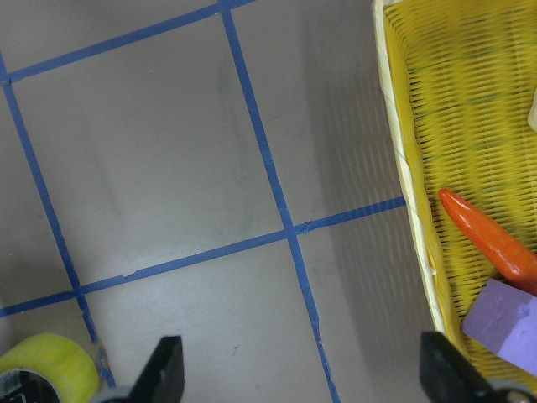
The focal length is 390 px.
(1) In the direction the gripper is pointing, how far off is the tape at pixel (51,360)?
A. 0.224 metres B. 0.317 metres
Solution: A
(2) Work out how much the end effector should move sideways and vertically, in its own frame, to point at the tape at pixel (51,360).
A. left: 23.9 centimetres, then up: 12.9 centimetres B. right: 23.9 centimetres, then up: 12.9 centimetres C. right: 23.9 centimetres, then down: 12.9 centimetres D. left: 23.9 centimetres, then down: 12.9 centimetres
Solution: D
